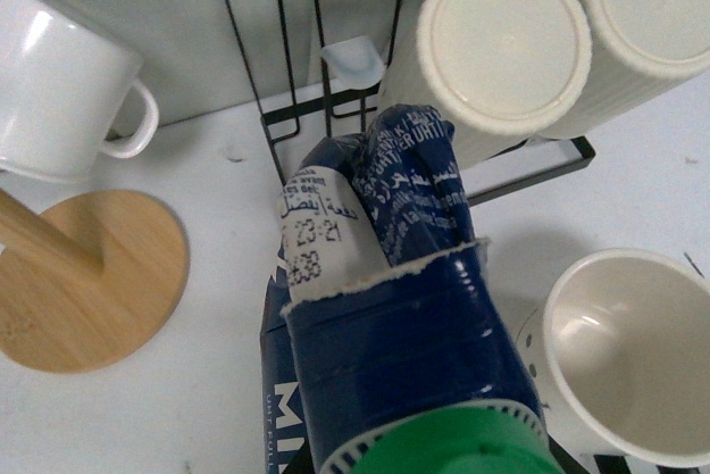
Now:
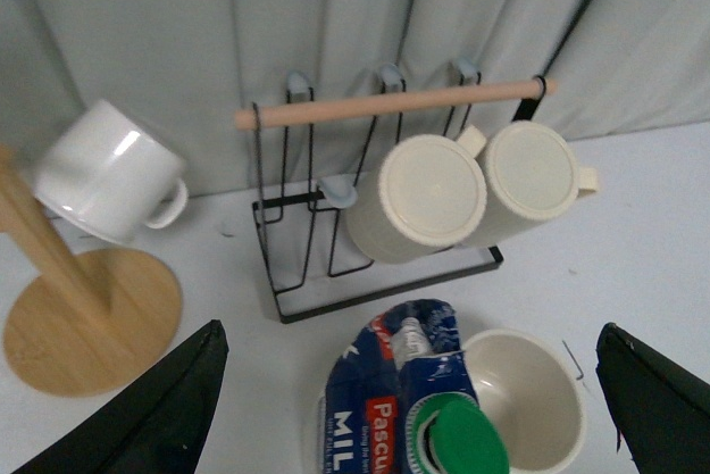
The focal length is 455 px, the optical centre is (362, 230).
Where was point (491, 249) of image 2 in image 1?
[575, 141]
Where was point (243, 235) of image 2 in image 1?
[255, 158]
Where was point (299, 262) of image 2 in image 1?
hidden
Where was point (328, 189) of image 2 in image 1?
[341, 62]
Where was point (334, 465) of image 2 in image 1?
out of view
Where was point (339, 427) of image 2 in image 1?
hidden
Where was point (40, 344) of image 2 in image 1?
[26, 314]
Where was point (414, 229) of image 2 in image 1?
[479, 110]
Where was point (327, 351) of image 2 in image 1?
hidden
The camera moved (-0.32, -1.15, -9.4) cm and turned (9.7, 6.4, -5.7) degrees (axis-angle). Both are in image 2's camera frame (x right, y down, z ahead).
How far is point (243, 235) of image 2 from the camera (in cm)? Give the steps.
Same point in image 1: (255, 158)
Lens distortion: small
With the camera's turn undone = (255, 158) rotated by (-9.7, -6.4, 5.7) degrees = (206, 222)
Parallax in x = 206 - 243 = -37 px
Pixels from centre = 206 - 362 = -156 px
Depth = (focal length * move right - pixels from centre * move ahead) / parallax = (455 * (-0.32) - (-156) * (-9.4)) / (-37) = (-145.6 - 1466.4) / (-37) = -1612 / (-37) = 43.6 cm
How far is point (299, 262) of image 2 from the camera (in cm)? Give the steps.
Same point in image 1: hidden, so can't triangulate
Estimated depth ≈ 42.8 cm
